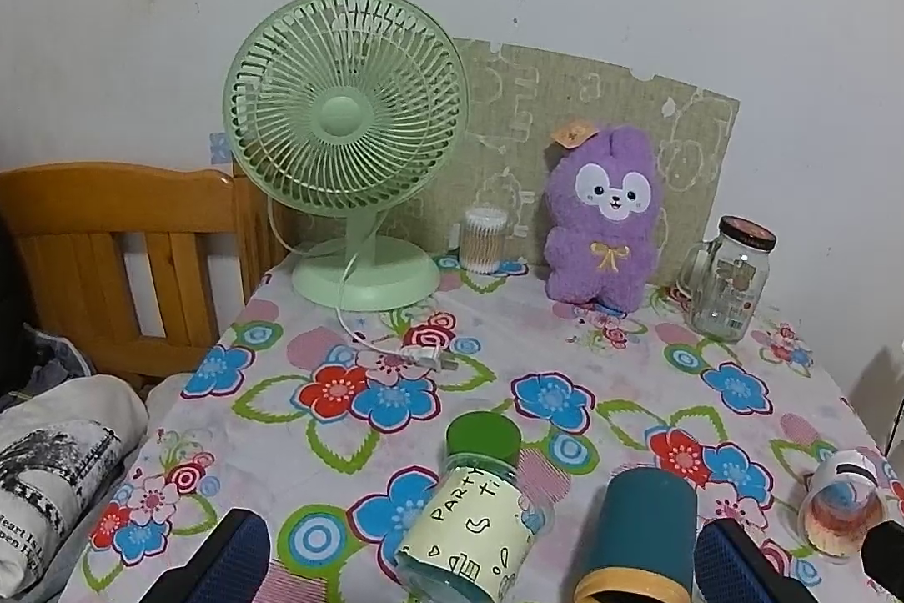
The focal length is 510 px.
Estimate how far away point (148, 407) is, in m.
0.598
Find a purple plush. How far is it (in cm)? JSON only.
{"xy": [605, 193], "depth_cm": 55.1}
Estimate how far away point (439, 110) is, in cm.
40.9
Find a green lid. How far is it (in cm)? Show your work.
Location: (489, 434)
Edges: (447, 428), (520, 442)
Apparent size = √((520 − 447)² + (442 − 428)²) = 74 px
Real size ≈ 5.0 cm
Distance from the camera = focal length × real size / apparent size = 510 × 5.0 / 74 = 34.5 cm
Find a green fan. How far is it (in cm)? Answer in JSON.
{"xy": [346, 95], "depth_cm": 36.7}
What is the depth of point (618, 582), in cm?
24.4
